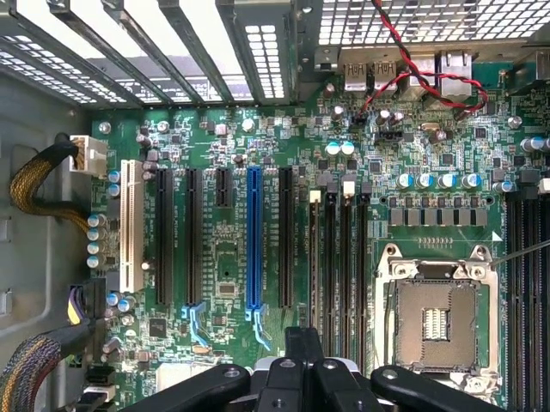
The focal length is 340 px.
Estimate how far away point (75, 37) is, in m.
0.142
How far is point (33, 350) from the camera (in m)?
0.157
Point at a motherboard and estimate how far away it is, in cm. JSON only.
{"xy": [430, 146], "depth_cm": 21.8}
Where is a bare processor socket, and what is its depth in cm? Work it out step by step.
Position in the image: (434, 323)
Edges: (374, 318), (497, 321)
Size in pixels = sqrt((497 - 374)**2 + (321 - 318)**2) = 123 px
Actual size ~ 7.8 cm
Depth = focal length * actual size / size in pixels = 340 * 7.8 / 123 = 21.6 cm
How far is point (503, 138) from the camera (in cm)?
21.5
